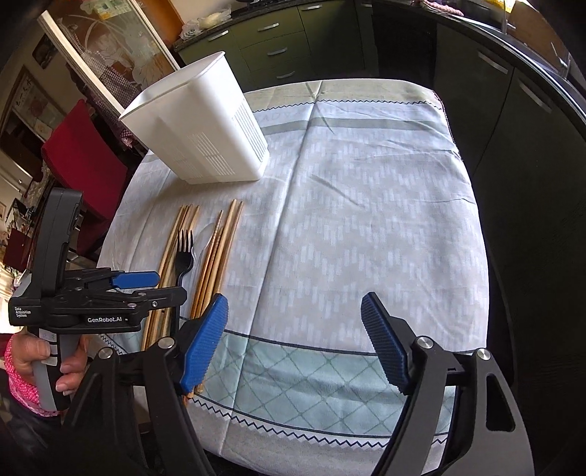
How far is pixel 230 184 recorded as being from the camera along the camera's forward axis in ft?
0.940

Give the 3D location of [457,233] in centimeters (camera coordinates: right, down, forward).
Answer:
(16.7, -0.8, 18.2)

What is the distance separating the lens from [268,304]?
0.209 meters

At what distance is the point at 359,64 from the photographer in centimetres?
130.3

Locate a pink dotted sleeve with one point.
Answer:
(18,388)

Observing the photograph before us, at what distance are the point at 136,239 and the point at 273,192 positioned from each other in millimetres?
245

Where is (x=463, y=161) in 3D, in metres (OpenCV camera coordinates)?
(0.741, -0.344, 0.713)

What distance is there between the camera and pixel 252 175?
265 millimetres

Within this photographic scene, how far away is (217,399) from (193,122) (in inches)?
11.01

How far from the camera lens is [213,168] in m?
0.259

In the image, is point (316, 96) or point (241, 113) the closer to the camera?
point (241, 113)

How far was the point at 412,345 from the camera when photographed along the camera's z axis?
0.071 meters

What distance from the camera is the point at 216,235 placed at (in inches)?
10.13

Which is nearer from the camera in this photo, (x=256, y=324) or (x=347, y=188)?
(x=256, y=324)

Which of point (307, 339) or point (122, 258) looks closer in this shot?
point (307, 339)

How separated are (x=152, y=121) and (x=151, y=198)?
0.191m

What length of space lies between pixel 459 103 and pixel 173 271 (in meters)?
1.039

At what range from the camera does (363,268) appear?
0.199 meters
